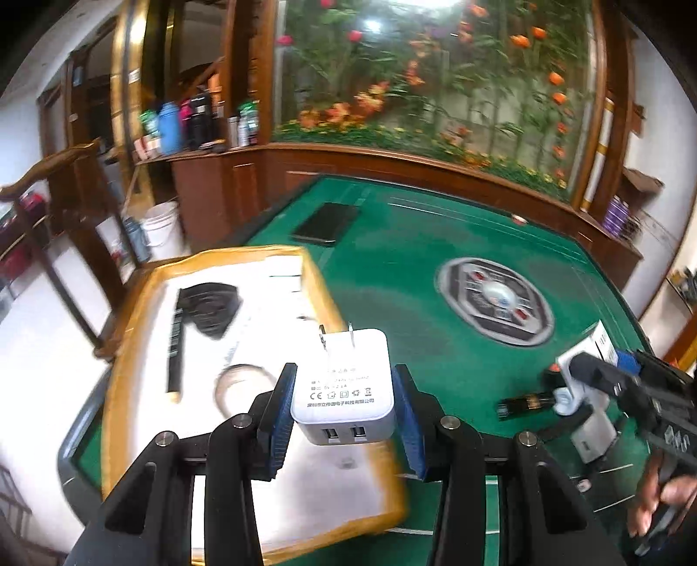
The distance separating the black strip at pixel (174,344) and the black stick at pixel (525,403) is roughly 335 millimeters.
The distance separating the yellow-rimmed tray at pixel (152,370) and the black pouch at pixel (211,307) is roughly 87 millimeters.
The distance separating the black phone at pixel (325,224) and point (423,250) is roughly 169 millimeters.
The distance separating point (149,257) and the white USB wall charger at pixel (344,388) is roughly 2139 millimeters.
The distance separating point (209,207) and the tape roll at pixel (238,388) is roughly 1520 millimeters.
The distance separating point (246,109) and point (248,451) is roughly 1661 millimeters.
